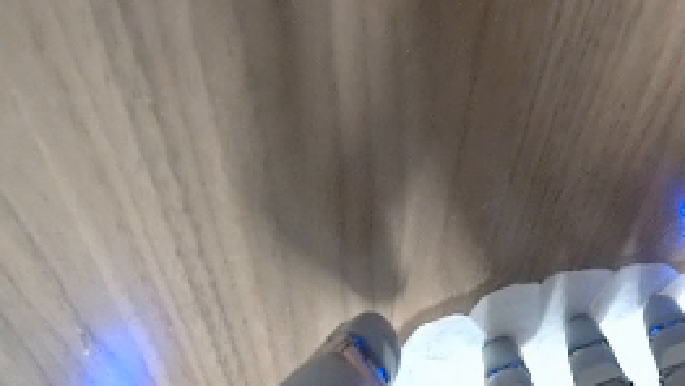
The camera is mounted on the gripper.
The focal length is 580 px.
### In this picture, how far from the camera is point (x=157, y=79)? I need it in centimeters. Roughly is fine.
About 12 cm.

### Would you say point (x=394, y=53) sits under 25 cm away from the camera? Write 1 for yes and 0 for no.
1

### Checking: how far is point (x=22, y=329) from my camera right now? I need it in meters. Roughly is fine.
About 0.17 m.

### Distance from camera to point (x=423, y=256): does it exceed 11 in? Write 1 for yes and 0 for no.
0

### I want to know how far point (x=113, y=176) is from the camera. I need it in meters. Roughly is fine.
About 0.14 m.

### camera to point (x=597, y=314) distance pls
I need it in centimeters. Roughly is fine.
About 17 cm.

